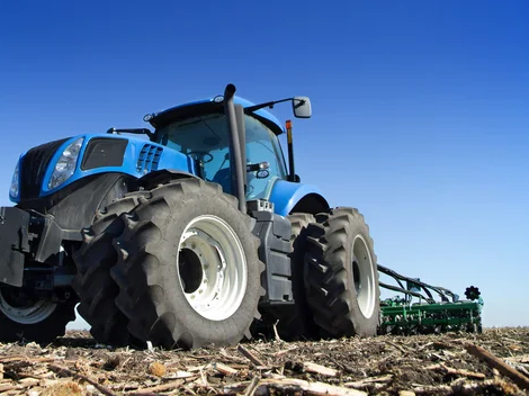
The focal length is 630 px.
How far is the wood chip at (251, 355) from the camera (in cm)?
344.9
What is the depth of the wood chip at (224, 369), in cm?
314.6
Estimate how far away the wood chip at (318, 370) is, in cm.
298.3
